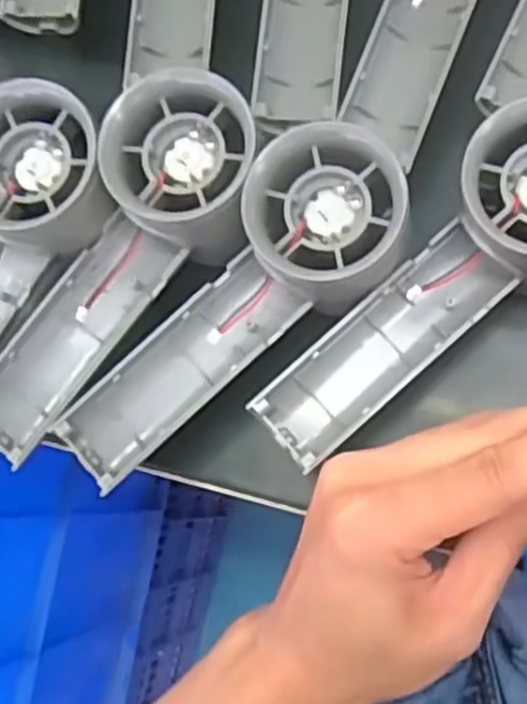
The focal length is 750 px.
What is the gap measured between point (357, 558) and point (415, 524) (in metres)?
0.020

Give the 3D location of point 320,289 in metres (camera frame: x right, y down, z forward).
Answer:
(0.023, -0.023, 0.281)

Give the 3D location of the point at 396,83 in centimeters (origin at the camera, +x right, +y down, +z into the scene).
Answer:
(5.5, -10.7, 30.3)

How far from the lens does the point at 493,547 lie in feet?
0.734

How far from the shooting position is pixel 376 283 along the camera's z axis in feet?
0.919

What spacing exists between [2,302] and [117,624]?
481 millimetres

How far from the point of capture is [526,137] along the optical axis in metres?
0.258

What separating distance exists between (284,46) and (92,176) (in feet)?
0.313

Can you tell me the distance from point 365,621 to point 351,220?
0.458 feet

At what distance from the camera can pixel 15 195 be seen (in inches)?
12.00

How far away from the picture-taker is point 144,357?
30.2 cm

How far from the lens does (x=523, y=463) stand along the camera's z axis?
209mm

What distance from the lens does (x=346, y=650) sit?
0.227 m

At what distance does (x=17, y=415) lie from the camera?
0.317 metres

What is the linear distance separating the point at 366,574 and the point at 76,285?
0.546ft

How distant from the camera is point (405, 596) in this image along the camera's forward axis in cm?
22.1

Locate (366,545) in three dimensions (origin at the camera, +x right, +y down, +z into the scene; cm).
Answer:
(3.0, 5.6, 21.0)
